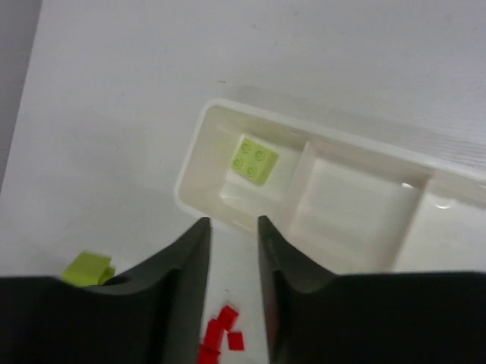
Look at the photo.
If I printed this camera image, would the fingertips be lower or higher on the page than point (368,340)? higher
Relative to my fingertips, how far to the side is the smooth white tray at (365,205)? right 4.1 inches
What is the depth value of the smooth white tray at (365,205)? 9.5 inches
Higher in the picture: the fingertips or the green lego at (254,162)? the green lego at (254,162)
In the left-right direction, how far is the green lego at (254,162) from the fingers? right 0.6 inches
